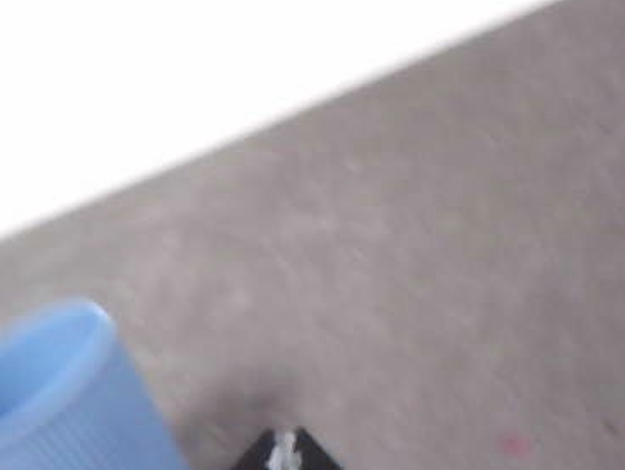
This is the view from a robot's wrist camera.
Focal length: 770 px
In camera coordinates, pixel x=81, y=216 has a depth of 0.82 m.
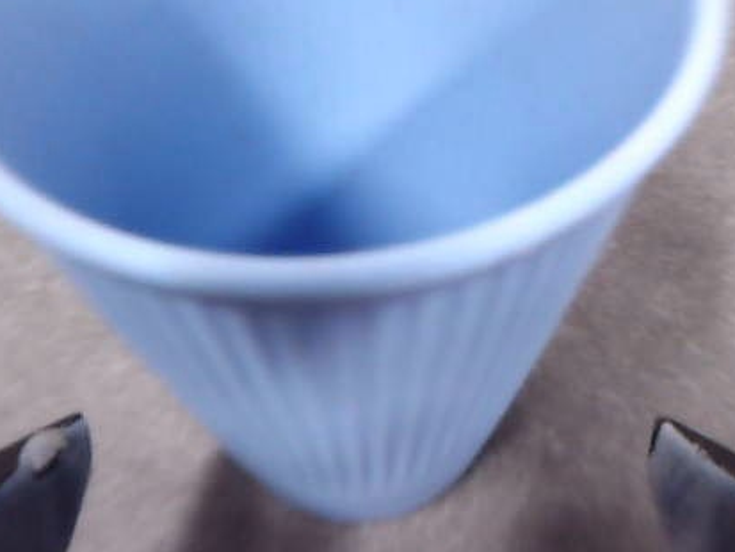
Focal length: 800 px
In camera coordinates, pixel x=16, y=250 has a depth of 0.20 m.
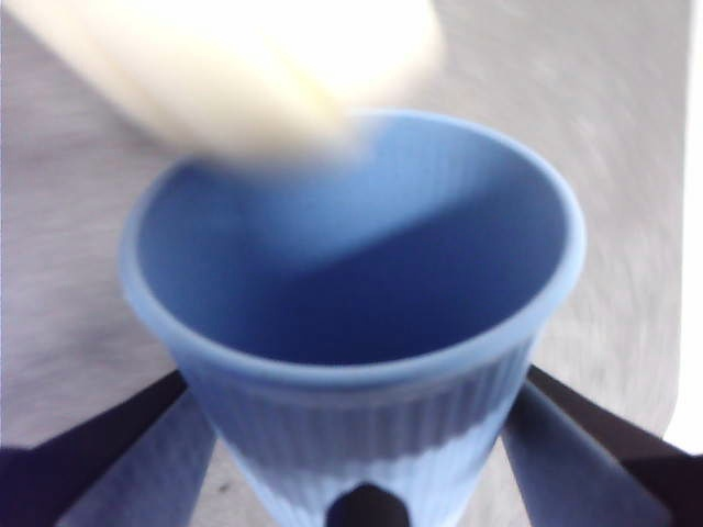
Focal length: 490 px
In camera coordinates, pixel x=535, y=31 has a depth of 0.35 m.
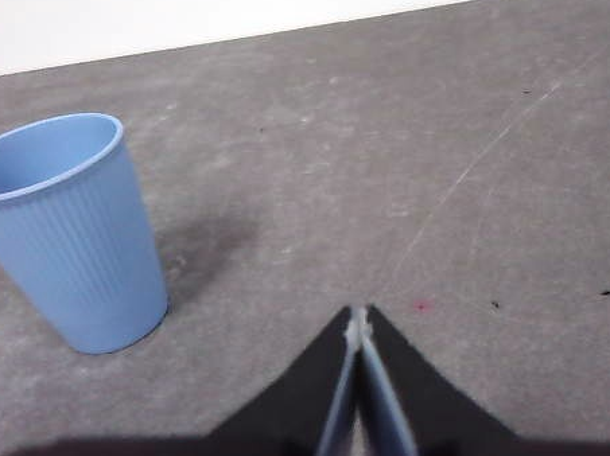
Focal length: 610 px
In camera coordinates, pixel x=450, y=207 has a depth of 0.37 m.
